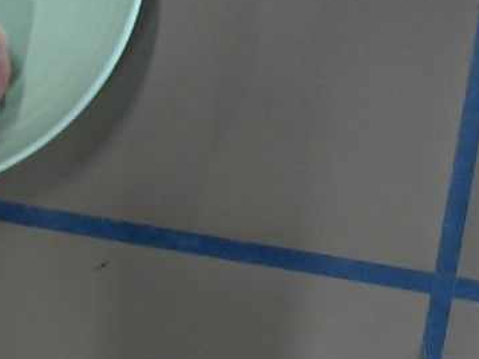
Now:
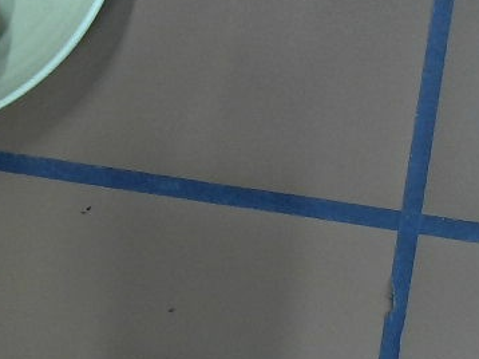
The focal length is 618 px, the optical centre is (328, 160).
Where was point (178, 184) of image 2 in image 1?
[199, 241]
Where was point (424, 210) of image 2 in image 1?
[459, 273]
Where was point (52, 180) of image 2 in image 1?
[67, 234]
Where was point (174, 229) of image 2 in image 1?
[194, 289]
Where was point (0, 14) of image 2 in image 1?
[12, 61]
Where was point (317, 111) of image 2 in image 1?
[347, 167]
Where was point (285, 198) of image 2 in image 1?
[312, 258]
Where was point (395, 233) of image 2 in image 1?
[427, 296]
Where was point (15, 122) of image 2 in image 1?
[28, 173]
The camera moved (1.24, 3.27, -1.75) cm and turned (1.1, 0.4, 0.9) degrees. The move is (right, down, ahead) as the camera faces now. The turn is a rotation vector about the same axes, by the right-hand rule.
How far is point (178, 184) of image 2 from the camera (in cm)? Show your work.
Same point in image 1: (199, 241)
Lens distortion: small
Without the rotation = (199, 241) rotated by (-1.1, -0.4, -0.9) degrees = (196, 255)
Disparity in y = 255 - 184 = 71 px
Pixels from centre = 255 - 160 = 95 px
Depth = (focal length × move down - pixels from centre × move ahead) / disparity = (618 × 3.27 - 95 × (-1.75)) / 71 = (2020.86 - (-166.25)) / 71 = 2187.11 / 71 = 30.8 cm
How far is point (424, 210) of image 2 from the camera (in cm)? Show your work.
Same point in image 1: (459, 273)
Lens distortion: small
Without the rotation = (459, 273) rotated by (-1.1, -0.4, -0.9) degrees = (457, 283)
Disparity in y = 283 - 210 = 73 px
Pixels from centre = 283 - 160 = 123 px
Depth = (focal length × move down - pixels from centre × move ahead) / disparity = (618 × 3.27 - 123 × (-1.75)) / 73 = (2020.86 - (-215.25)) / 73 = 2236.11 / 73 = 30.6 cm
